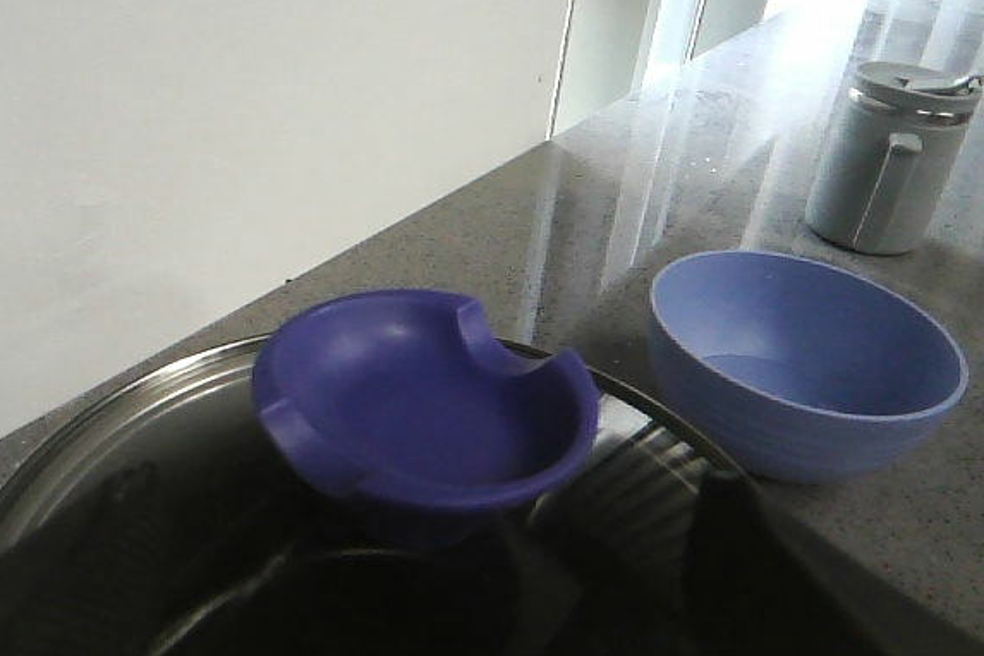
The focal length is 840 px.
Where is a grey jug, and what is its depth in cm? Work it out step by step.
Location: (898, 134)
Opposite edges: (853, 247), (923, 68)
Apparent span = sqrt((923 - 853)**2 + (247 - 68)**2) = 192 px
Physical span ~ 14.3 cm
Distance = focal length * physical span / apparent span = 840 * 14.3 / 192 = 62.6 cm
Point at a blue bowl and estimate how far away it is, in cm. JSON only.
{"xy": [806, 366], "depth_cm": 48.3}
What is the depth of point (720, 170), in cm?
75.8
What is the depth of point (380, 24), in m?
0.51
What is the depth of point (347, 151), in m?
0.53
